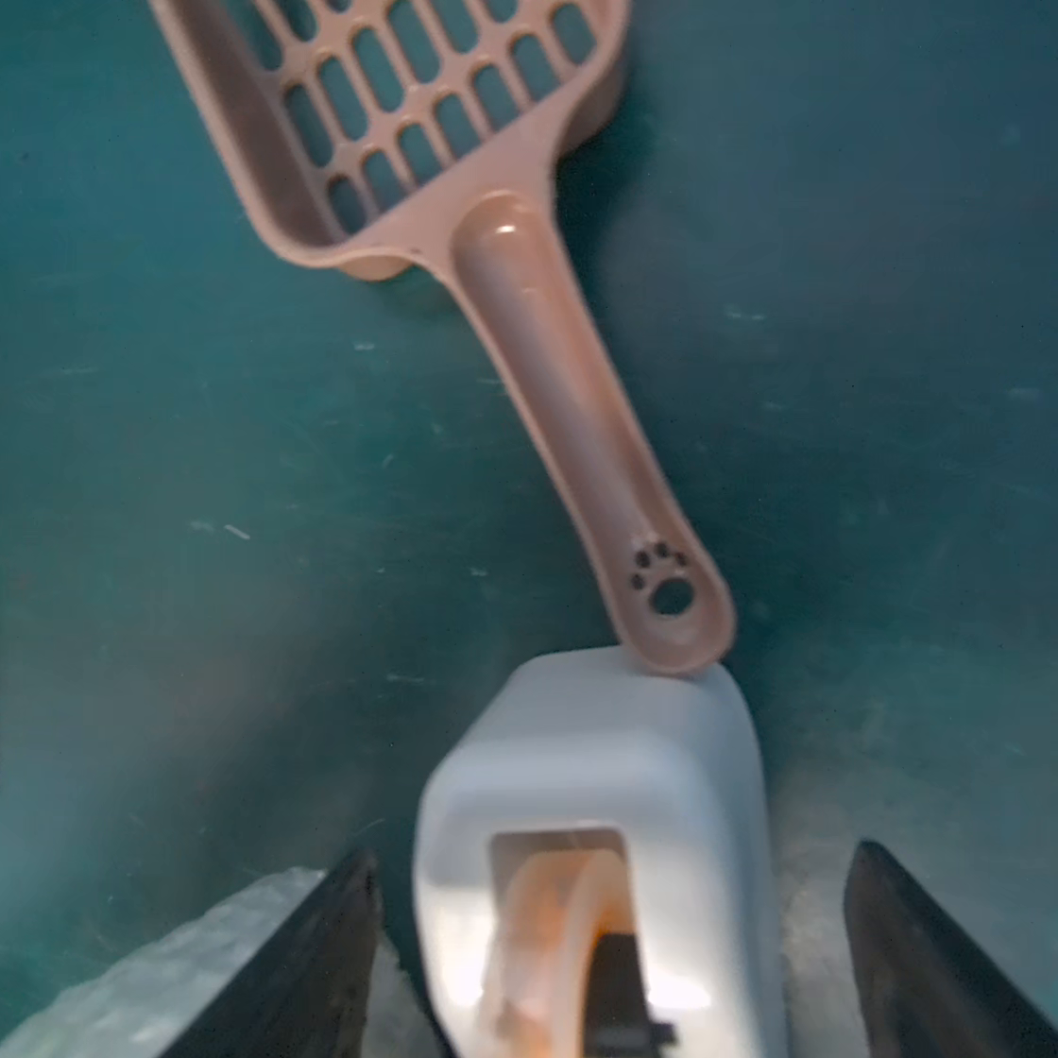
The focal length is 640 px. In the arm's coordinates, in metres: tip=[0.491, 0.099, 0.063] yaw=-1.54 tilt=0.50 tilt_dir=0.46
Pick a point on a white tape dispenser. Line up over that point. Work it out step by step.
White tape dispenser: pixel (601, 765)
Spot straight below the gripper: (599, 905)
Offset right in the image ≈ 0.001 m
Offset up in the image ≈ 0.019 m
Image right, in the arm's axes = (cos(yaw), sin(yaw)) = (cos(-1.54), sin(-1.54)) = (0.031, -1.000)
Image up, in the arm's axes = (-sin(yaw), cos(yaw)) = (1.000, 0.031)
Move = offset right * image right + offset up * image up = 0.001 * (0.031, -1.000) + 0.019 * (1.000, 0.031) = (0.019, 0.000) m
New position = tip + move = (0.491, 0.099) + (0.019, 0.000) = (0.510, 0.099) m
Length of the move = sqrt(0.019^2 + 0.000^2) = 0.019 m
Lined up before moving (within 0.02 m)? 0.019 < 0.02, so yes
